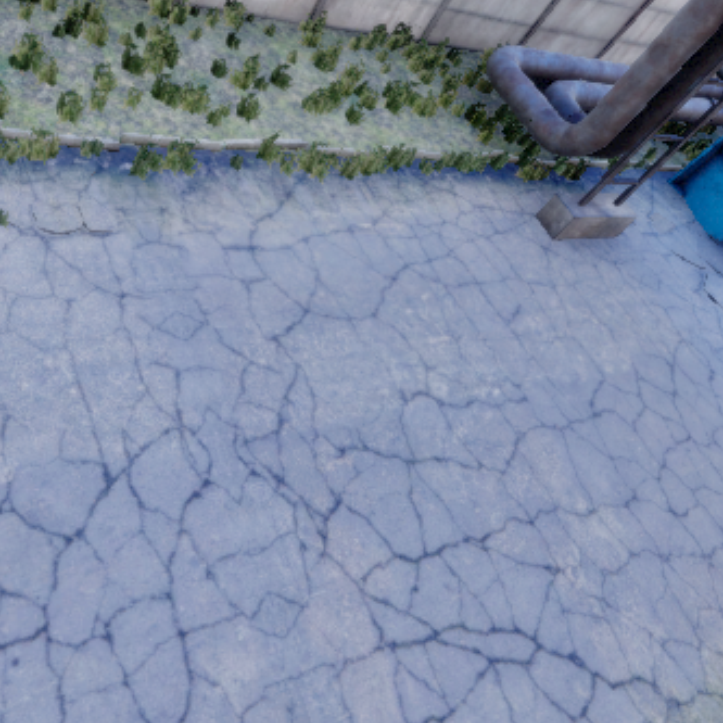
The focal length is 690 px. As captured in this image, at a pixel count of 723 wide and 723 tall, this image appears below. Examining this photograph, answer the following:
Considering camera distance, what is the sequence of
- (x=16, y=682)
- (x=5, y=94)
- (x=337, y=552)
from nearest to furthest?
(x=16, y=682)
(x=337, y=552)
(x=5, y=94)

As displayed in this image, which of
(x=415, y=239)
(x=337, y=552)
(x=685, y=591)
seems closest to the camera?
(x=337, y=552)

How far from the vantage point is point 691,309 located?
13.2m

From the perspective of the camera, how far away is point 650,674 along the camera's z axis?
8288 mm

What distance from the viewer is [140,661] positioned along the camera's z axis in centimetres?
582

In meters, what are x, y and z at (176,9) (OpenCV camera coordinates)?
(-3.11, -5.96, 10.67)

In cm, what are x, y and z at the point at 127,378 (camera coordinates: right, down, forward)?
(-243, 15, 700)

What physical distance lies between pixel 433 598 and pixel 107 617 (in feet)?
10.4

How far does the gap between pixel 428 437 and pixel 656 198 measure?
381 inches

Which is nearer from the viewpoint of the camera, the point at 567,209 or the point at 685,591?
the point at 685,591

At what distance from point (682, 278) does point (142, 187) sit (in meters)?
10.2

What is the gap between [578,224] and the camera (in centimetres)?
1224

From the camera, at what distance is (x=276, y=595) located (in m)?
6.66

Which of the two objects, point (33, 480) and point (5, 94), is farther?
point (5, 94)

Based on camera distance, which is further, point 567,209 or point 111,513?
point 567,209

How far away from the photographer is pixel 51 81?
28.3 feet

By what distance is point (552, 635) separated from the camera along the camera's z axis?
7.94 metres

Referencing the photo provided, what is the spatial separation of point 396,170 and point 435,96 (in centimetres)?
323

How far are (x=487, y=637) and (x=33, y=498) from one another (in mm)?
4541

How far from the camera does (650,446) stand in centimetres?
1043

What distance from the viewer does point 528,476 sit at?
8995 mm

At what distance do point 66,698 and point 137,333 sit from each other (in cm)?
339

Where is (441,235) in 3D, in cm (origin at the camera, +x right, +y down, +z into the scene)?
(121, -204, 1095)
